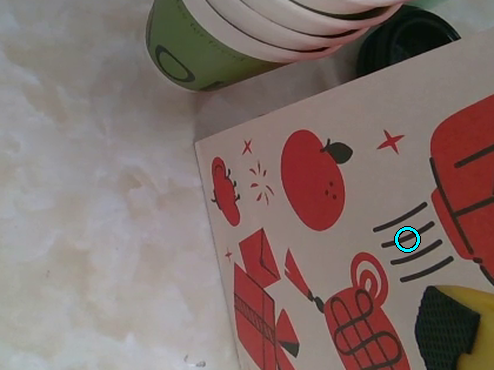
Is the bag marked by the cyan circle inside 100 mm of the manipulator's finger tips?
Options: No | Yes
Yes
